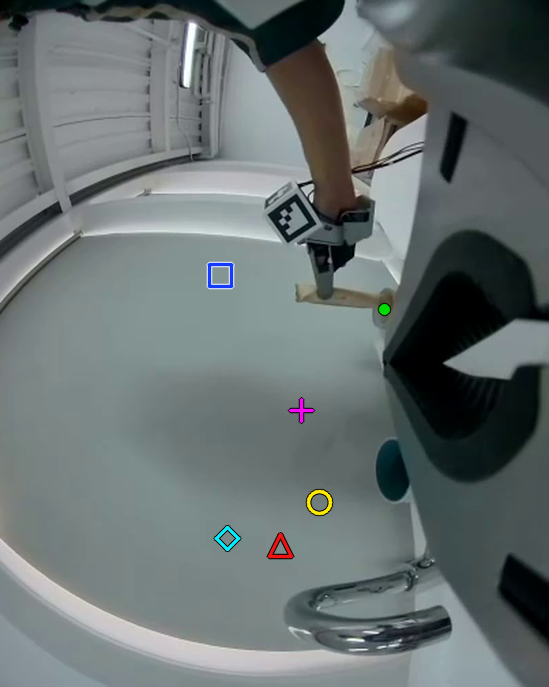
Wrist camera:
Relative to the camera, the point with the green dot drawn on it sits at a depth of 0.37 m.
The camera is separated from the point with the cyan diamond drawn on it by 0.27 m.
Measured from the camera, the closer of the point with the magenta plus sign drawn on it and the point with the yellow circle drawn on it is the point with the yellow circle drawn on it.
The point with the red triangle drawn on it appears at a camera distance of 0.27 m.
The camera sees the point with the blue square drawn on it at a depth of 0.77 m.
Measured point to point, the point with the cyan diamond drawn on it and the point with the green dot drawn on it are 0.53 m apart.
